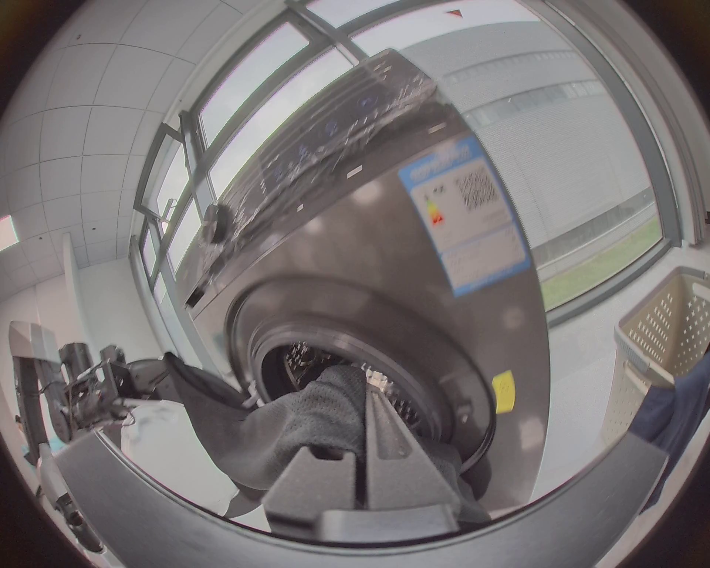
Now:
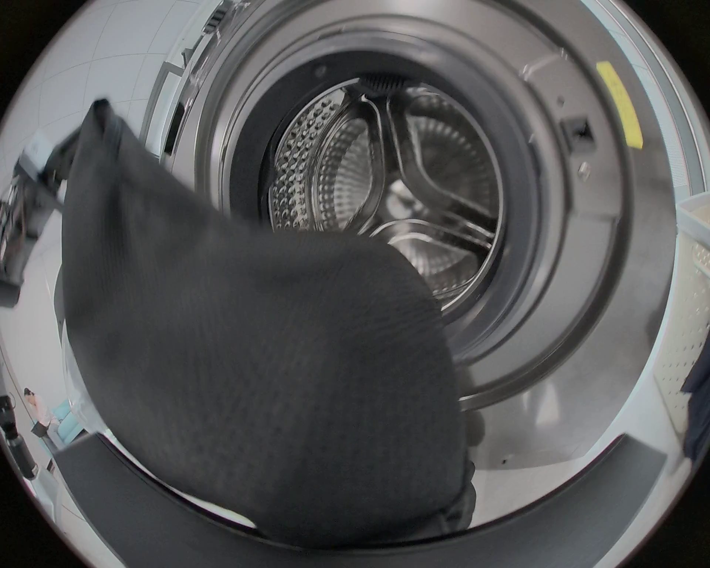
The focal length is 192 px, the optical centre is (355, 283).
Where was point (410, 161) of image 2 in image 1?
hidden
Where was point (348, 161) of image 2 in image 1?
hidden
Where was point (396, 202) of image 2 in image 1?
hidden
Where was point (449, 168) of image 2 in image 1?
hidden
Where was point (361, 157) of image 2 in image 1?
hidden
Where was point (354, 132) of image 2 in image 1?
hidden
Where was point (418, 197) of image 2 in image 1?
hidden
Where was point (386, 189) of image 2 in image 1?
hidden
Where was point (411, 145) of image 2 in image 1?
hidden
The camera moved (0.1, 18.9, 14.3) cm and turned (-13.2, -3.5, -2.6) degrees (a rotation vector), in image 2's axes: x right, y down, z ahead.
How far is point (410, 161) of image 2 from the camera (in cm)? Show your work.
Same point in image 1: hidden, so can't triangulate
Depth by eye ≈ 32.9 cm
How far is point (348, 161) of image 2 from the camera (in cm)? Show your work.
Same point in image 1: hidden, so can't triangulate
Depth by eye ≈ 40.9 cm
